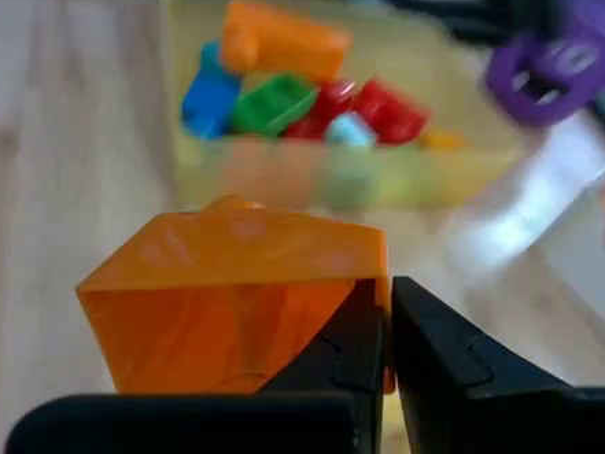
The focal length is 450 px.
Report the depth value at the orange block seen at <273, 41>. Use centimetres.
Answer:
32.7
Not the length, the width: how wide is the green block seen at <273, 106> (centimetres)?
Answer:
3.5
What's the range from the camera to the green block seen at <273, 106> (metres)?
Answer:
0.321
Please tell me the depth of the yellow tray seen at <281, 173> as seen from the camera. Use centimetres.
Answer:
28.8
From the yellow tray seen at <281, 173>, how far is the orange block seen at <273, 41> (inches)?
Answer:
4.3
